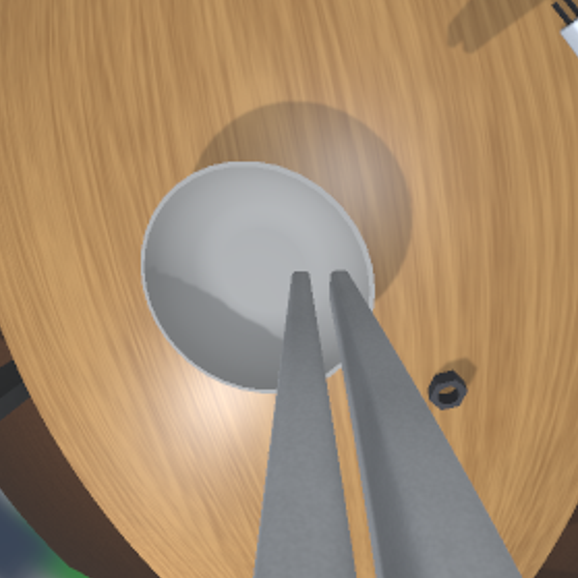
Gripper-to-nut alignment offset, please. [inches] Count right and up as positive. (4.4, -5.5)
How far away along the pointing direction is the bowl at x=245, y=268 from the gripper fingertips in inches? 4.8
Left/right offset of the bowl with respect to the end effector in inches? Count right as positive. -1.6
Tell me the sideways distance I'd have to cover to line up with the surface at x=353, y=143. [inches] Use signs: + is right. 1.2
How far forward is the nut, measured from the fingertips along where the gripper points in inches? 2.9
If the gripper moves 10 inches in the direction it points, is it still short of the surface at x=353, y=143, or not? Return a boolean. false
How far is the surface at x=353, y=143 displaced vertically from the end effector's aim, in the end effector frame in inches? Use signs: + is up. 1.3
